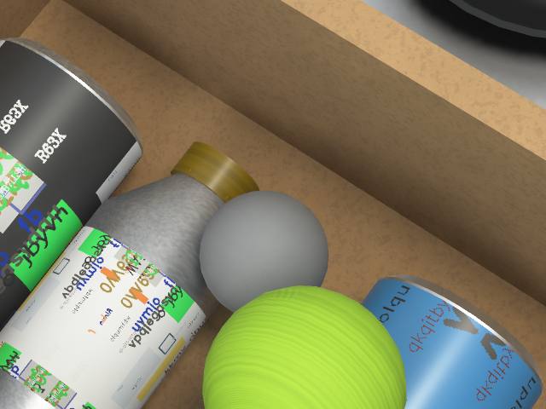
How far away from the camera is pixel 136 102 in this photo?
1.819 feet

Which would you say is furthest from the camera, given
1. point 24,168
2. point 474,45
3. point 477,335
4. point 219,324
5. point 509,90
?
point 474,45

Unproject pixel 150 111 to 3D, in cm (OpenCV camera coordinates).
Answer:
(-4.7, -3.6, 55.3)

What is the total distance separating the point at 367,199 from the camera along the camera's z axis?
1.754ft

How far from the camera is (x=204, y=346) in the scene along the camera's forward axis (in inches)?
20.41

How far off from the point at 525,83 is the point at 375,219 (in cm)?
8.1

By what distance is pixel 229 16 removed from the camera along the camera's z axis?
473 millimetres

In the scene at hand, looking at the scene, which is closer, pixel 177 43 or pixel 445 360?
pixel 445 360

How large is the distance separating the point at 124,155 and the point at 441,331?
0.433 feet

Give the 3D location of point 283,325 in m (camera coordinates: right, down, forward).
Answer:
(0.003, 0.034, 0.397)

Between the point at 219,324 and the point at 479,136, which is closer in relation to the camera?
the point at 479,136

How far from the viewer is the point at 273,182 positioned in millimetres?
539

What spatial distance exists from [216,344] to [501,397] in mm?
99

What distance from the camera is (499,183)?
1.467 feet

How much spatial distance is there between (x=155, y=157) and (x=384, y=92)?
0.130m

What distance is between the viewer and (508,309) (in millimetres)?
517

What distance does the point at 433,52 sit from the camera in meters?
0.425
